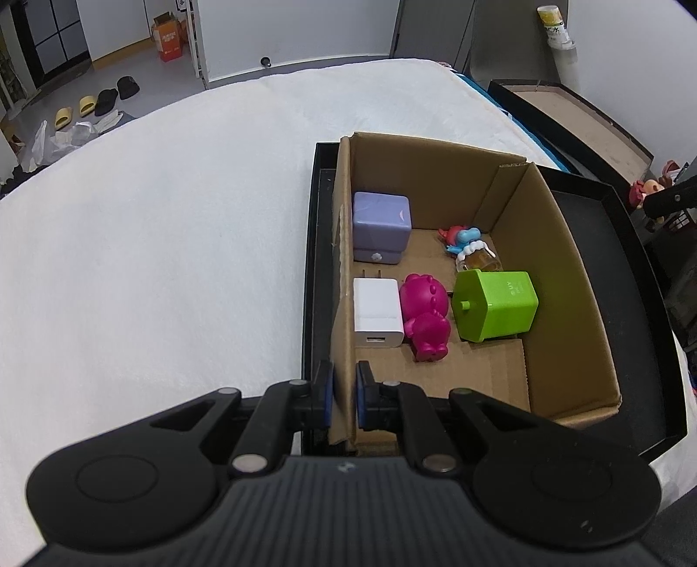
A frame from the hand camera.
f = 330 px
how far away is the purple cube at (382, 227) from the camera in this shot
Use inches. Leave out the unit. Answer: 9
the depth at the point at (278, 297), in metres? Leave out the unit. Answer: 0.26
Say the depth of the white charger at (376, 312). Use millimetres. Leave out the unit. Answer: 221
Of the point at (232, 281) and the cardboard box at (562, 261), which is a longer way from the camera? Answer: point at (232, 281)
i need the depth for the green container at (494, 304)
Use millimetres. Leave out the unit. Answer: 202
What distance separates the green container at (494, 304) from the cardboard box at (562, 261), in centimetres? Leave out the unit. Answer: 6
